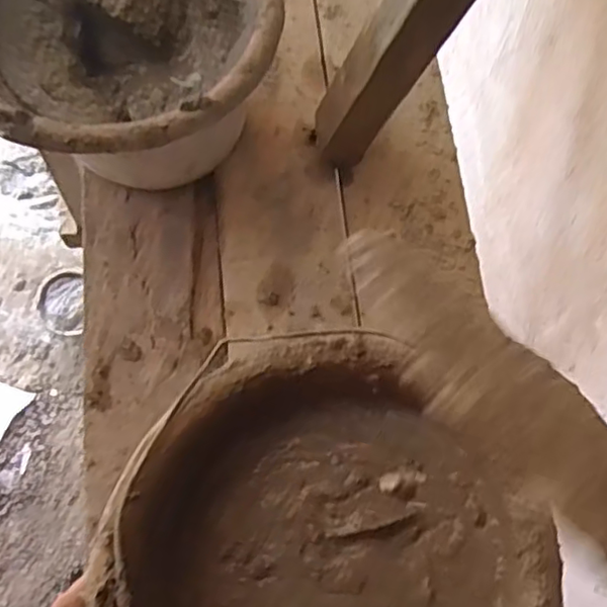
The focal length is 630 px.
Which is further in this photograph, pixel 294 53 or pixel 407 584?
pixel 294 53

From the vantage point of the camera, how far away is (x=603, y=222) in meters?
0.941

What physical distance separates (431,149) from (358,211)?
0.099 metres

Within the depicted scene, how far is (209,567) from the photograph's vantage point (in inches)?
15.68

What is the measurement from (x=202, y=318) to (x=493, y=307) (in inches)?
46.23

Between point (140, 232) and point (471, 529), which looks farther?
point (140, 232)

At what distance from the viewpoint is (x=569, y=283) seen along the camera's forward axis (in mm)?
1125

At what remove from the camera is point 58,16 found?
1.740 ft

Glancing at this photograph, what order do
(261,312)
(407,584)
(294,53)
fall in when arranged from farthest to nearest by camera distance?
(294,53), (261,312), (407,584)

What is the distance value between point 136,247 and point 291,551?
12.63 inches

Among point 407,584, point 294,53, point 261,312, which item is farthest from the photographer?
point 294,53

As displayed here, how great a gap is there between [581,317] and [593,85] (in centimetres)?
40.0

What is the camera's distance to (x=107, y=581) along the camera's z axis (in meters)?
0.337

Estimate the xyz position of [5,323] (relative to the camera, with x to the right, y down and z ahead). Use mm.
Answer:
(-1143, 79, 2684)

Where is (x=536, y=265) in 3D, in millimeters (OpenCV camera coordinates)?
(499, -80, 1287)

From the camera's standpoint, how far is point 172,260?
0.599m

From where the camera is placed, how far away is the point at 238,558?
39.5 cm

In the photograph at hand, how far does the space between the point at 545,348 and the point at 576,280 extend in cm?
24.3

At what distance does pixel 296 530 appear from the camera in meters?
0.397

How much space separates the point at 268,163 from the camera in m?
0.611

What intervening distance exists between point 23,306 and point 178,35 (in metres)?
2.339

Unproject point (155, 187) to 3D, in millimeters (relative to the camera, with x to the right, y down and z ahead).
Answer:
(-131, -107, 611)

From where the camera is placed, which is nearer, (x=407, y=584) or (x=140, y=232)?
(x=407, y=584)
